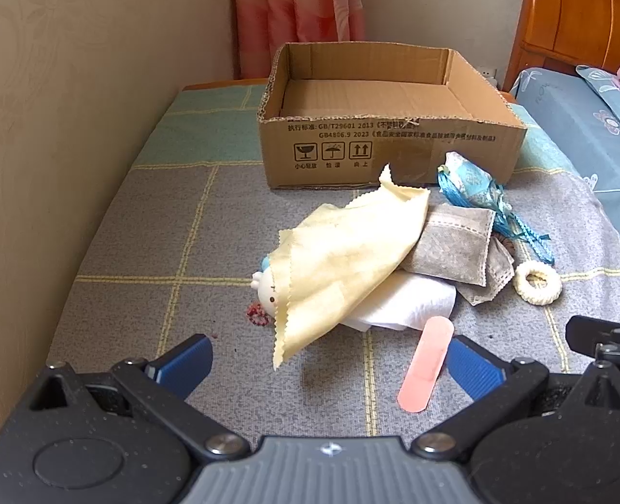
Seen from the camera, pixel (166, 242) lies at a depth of 303 mm.
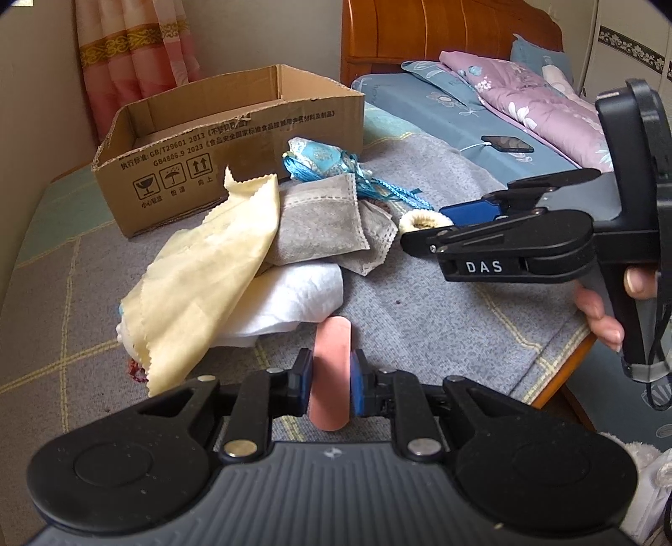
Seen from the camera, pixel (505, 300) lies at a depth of 198 mm.
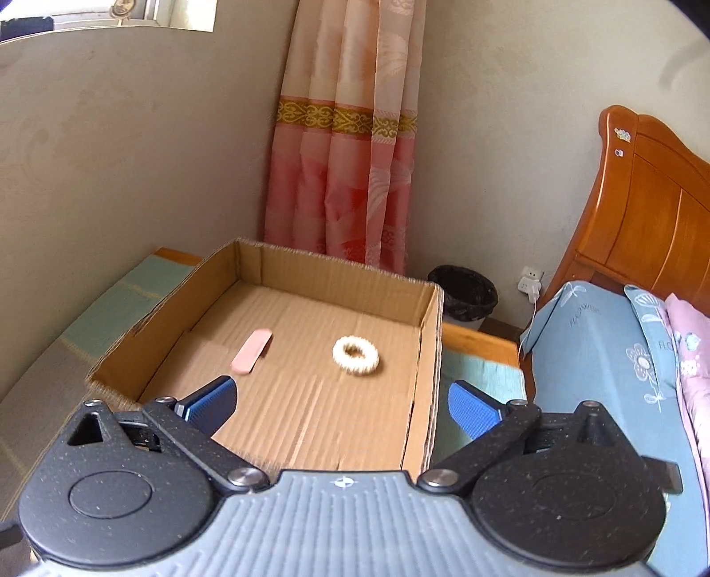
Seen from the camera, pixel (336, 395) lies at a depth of 295 mm.
